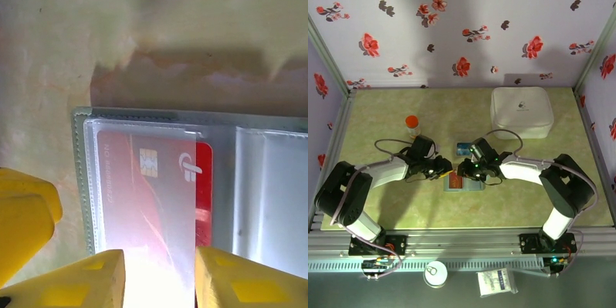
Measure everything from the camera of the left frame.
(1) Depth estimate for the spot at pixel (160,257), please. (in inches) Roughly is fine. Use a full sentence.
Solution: In camera coordinates, the spot at pixel (160,257) has a depth of 5 in.
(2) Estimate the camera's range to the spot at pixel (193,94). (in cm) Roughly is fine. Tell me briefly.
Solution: The depth of the spot at pixel (193,94) is 11 cm.
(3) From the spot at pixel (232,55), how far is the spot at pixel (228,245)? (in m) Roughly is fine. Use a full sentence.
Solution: In the real scene, the spot at pixel (232,55) and the spot at pixel (228,245) are separated by 0.07 m, point to point.
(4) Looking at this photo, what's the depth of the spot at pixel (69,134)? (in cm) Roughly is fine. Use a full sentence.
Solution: From the viewpoint of this photo, the spot at pixel (69,134) is 16 cm away.
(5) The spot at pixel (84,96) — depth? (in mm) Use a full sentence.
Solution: Looking through the camera, the spot at pixel (84,96) is about 149 mm away.
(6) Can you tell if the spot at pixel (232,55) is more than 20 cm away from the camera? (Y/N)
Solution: N
